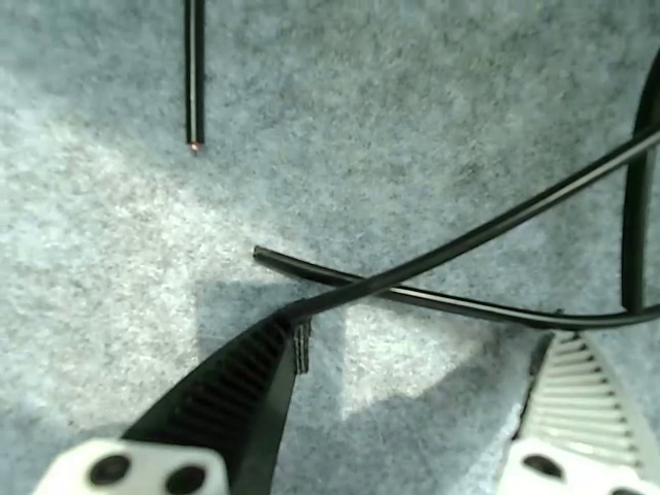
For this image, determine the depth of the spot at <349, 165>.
120 mm.
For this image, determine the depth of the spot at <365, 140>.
119 mm.
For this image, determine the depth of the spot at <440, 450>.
141 mm.
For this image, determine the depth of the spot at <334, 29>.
113 mm.
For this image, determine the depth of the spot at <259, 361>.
104 mm.
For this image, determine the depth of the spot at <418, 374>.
133 mm.
